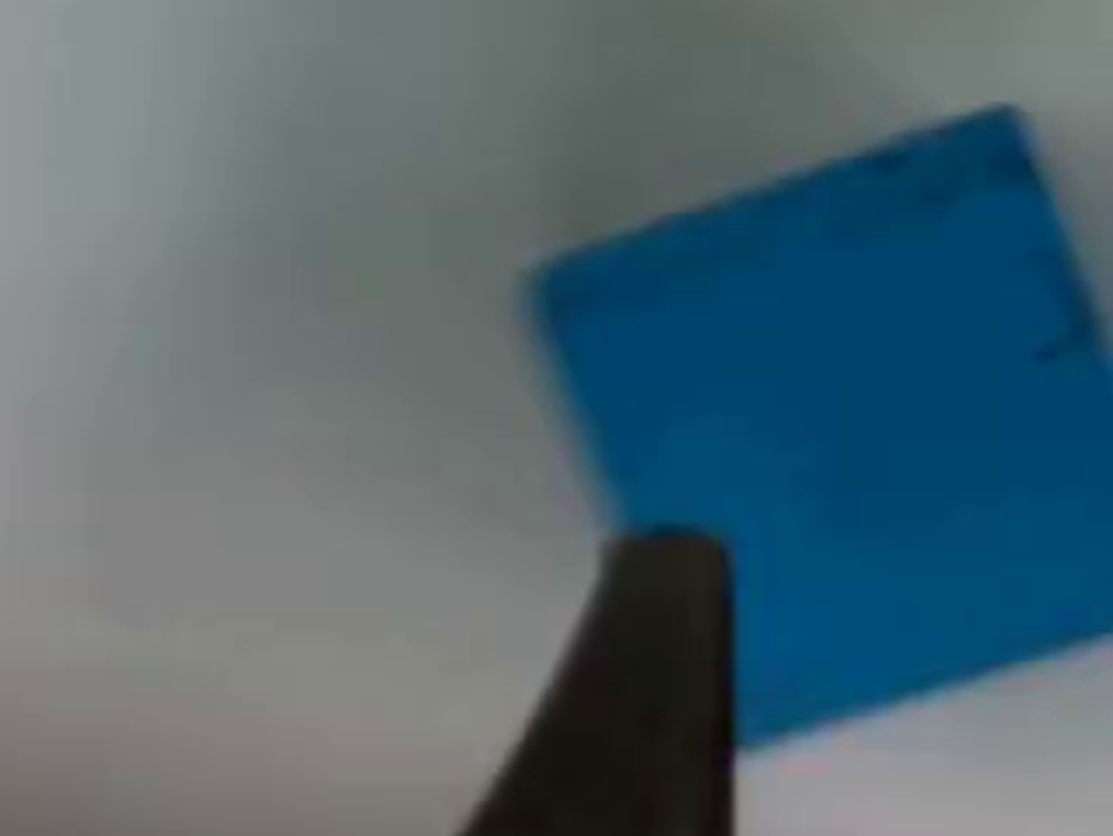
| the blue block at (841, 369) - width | 1.9 in |
